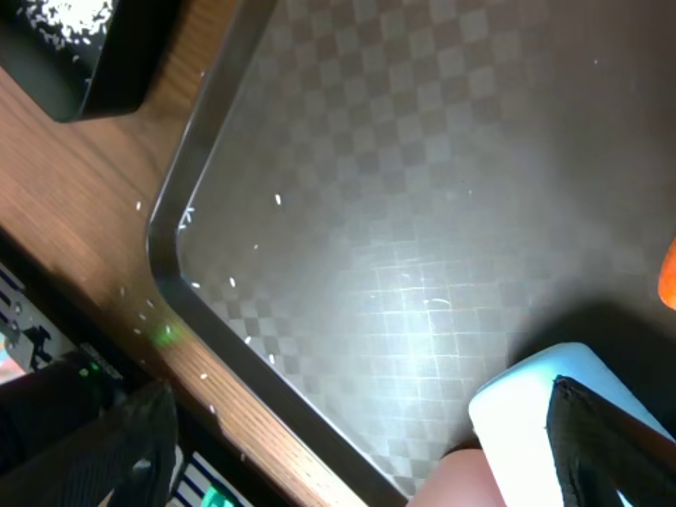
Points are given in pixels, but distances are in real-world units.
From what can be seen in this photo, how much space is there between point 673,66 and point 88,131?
357 millimetres

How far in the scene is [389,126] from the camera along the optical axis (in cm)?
22.7

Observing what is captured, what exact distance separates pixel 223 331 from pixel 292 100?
155 millimetres

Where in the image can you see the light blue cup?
(538,414)

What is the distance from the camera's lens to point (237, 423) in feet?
1.067

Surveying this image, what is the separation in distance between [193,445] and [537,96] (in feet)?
1.019

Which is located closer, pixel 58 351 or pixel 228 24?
pixel 228 24

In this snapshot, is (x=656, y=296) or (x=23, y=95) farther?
(x=23, y=95)

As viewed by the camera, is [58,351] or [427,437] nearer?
[427,437]

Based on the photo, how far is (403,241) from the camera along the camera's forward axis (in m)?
0.235

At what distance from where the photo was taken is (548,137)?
193mm

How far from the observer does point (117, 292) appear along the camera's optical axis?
360 millimetres

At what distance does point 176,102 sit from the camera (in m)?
0.295

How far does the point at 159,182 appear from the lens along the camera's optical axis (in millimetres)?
316

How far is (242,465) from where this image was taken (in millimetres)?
330

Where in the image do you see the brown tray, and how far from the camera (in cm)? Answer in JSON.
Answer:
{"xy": [385, 183], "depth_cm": 23.4}

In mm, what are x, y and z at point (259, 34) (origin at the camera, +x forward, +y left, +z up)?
(252, 42, 120)

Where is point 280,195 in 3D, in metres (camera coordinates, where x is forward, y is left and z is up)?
(0.267, 0.032, 0.034)

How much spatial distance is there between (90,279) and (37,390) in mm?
95
